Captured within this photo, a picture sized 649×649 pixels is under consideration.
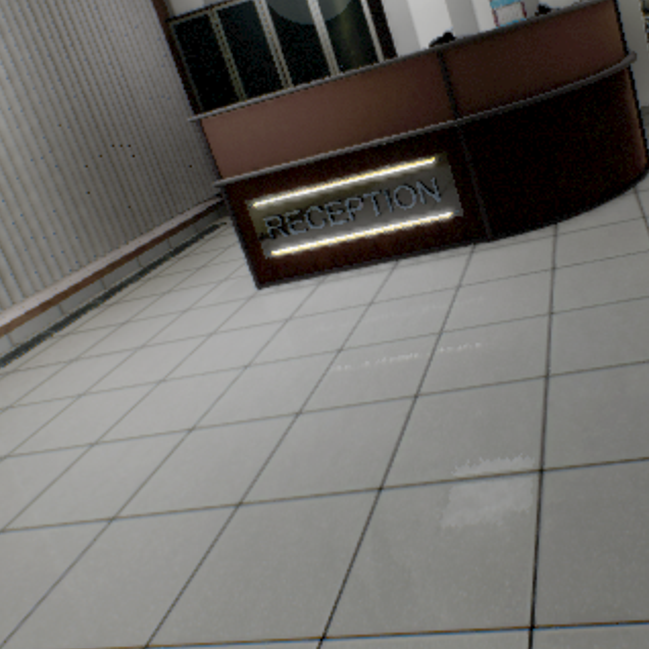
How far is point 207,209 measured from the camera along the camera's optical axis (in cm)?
763

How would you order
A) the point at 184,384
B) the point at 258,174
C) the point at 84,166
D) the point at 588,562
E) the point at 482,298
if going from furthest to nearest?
the point at 84,166, the point at 258,174, the point at 184,384, the point at 482,298, the point at 588,562

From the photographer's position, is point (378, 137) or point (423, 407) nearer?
point (423, 407)

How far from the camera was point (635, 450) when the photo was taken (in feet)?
5.98

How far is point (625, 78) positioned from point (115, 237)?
449 cm

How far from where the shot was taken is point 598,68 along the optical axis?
3.52 metres

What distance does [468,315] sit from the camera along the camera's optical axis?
3012 mm

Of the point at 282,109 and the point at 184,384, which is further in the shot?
the point at 282,109

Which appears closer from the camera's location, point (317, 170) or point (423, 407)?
point (423, 407)

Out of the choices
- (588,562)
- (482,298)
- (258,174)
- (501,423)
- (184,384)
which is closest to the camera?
(588,562)

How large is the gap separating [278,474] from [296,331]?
1.26 m

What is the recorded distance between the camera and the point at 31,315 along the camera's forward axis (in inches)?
217

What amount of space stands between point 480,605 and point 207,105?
257 inches

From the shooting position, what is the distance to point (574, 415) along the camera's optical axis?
2.06m

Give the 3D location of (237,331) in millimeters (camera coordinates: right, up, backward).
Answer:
(-462, -7, -3923)

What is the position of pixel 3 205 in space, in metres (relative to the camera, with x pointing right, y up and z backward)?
(-2.31, 0.93, -5.20)

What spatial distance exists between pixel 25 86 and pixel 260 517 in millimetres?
4666

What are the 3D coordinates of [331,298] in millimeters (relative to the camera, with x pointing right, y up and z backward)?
(60, 170, -3878)

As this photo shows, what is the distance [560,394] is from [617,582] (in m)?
0.78

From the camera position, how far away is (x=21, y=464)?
3302mm

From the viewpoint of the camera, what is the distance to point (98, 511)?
8.75ft

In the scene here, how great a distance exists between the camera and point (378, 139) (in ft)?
12.2

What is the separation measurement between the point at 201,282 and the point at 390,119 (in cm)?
220
